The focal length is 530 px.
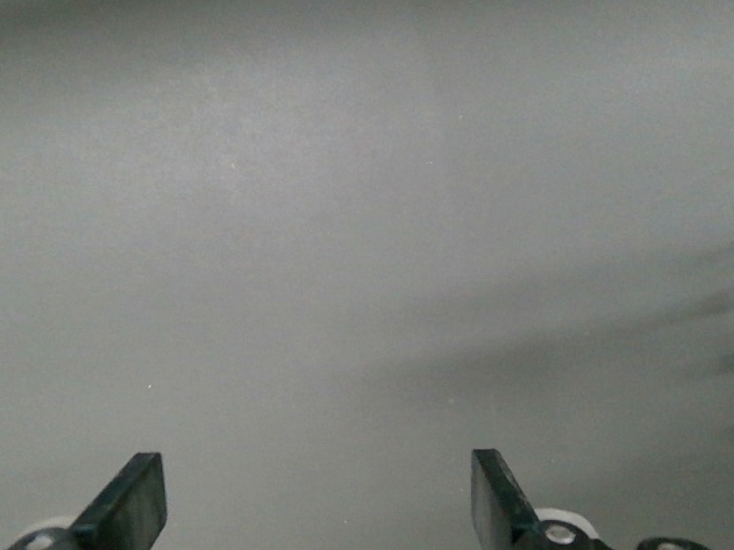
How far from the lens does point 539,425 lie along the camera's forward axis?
22.31 inches

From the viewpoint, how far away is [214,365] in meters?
0.555

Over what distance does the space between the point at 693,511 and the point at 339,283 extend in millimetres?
465

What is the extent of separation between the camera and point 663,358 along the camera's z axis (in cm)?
55.7

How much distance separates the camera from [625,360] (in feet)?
1.826

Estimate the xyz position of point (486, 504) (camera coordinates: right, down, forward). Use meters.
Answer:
(0.030, 0.058, 0.132)

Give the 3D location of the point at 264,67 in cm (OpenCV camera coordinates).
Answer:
(-9.9, -20.1, 51.1)

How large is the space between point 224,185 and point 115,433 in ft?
0.978

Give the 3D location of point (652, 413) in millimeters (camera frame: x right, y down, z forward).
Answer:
(305, 148, 565)

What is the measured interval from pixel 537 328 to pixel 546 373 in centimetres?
5.0

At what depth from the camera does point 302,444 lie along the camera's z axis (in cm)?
56.9

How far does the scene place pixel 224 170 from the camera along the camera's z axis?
20.68 inches

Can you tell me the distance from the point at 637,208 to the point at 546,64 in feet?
0.555

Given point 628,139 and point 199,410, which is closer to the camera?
point 628,139

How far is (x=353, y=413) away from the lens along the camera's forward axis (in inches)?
22.19

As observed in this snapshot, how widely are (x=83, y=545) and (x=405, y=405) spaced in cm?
47.2

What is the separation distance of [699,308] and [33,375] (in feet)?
2.323

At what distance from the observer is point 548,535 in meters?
0.104

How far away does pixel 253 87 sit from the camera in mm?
514
